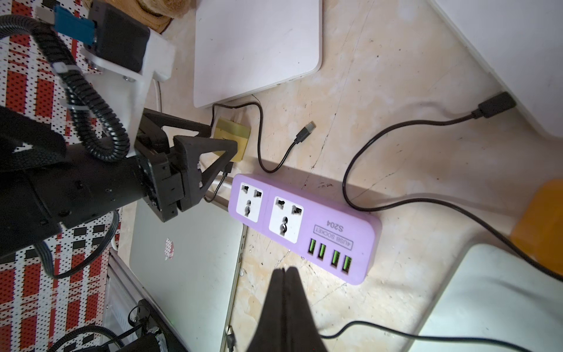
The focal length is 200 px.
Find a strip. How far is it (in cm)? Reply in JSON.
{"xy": [304, 225], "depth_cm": 17.8}
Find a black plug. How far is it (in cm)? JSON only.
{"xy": [496, 106], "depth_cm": 12.8}
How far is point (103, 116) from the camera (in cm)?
12.8
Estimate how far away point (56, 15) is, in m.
0.11
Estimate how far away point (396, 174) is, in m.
0.17
